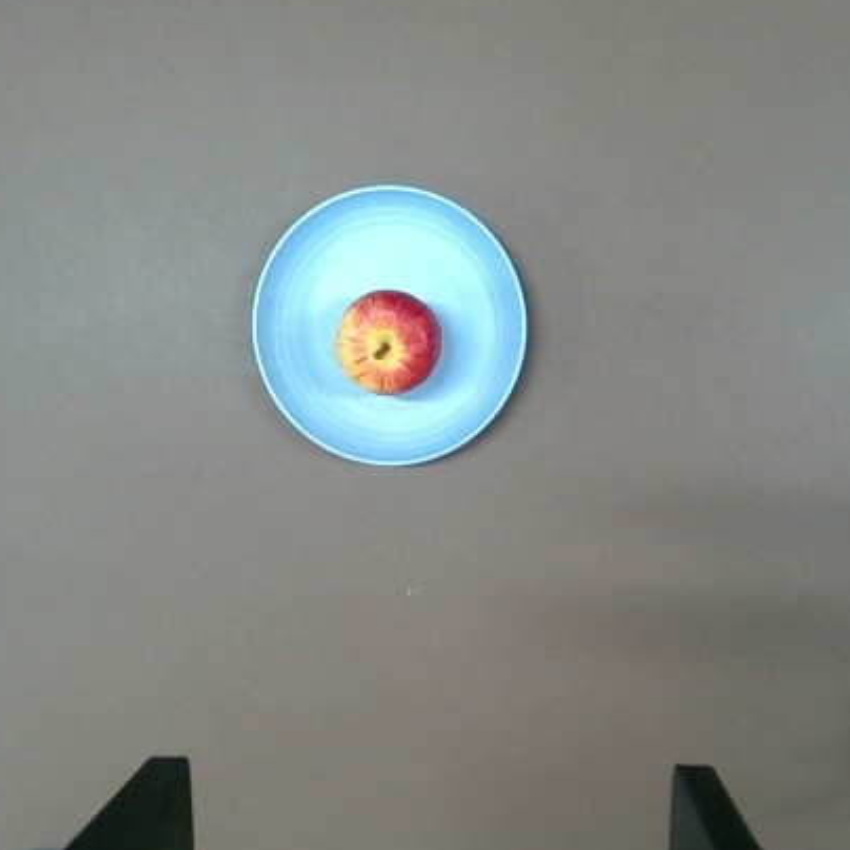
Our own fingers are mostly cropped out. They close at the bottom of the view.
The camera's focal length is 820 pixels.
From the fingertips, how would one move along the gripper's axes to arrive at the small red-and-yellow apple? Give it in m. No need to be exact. 0.05 m left, 0.14 m up and 0.40 m forward, gripper frame.
